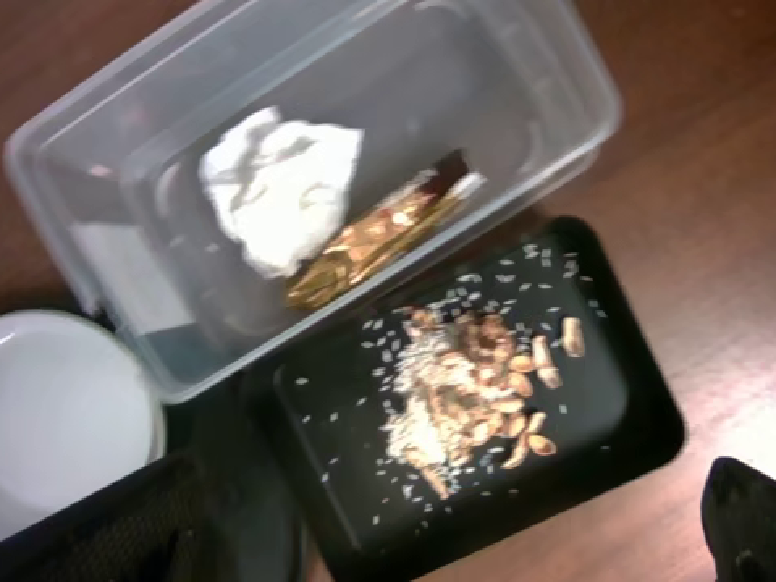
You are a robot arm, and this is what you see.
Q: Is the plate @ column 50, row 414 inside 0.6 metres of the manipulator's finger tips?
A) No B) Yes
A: B
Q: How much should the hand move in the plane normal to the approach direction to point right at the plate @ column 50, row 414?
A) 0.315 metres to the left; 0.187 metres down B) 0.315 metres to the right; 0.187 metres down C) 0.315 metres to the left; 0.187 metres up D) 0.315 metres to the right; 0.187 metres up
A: A
